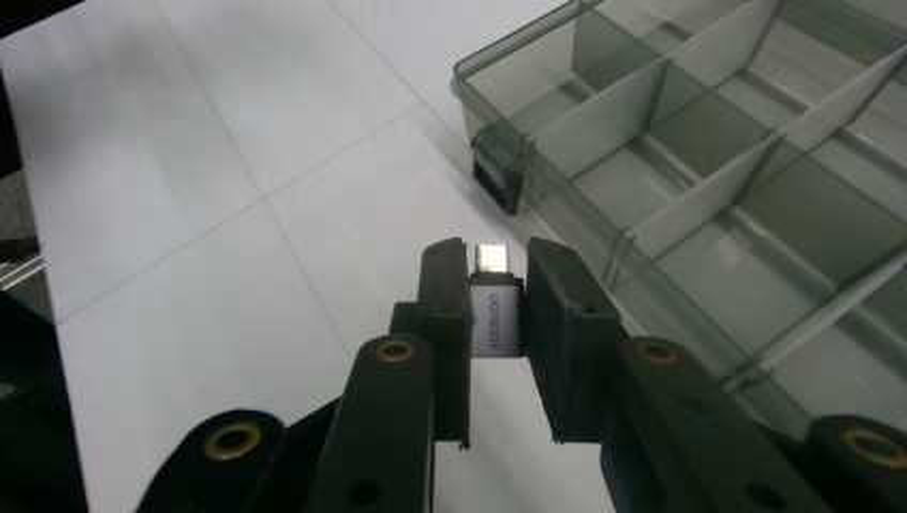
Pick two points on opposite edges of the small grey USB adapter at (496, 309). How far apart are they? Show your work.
Actual size ≈ 2.4 cm
Edges: (496, 246), (496, 355)
Size in the image = 355 − 246 = 109 px
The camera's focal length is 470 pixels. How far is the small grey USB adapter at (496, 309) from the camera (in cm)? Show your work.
Depth = focal length × actual size ÷ size in the image = 470 × 2.4 ÷ 109 = 10.3 cm
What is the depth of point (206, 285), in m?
0.206
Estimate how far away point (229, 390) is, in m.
0.181
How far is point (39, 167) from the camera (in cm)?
25.7
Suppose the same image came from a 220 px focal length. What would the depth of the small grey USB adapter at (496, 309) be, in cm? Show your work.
Depth = focal length × actual size ÷ size in the image = 220 × 2.4 ÷ 109 = 4.8 cm
